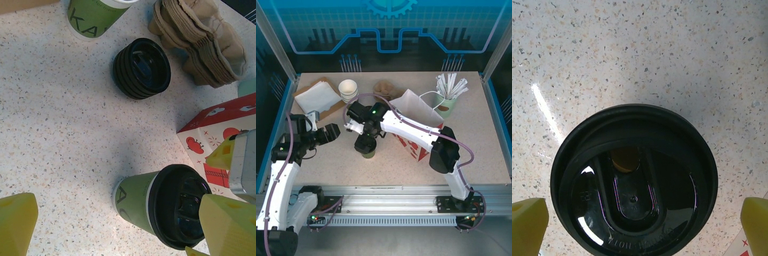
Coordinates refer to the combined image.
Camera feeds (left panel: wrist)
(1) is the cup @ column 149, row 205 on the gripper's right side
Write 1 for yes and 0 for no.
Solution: 1
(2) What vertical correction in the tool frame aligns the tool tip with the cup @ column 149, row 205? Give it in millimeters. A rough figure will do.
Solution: Down by 93 millimetres
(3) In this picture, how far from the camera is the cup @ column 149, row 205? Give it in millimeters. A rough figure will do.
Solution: 211 millimetres
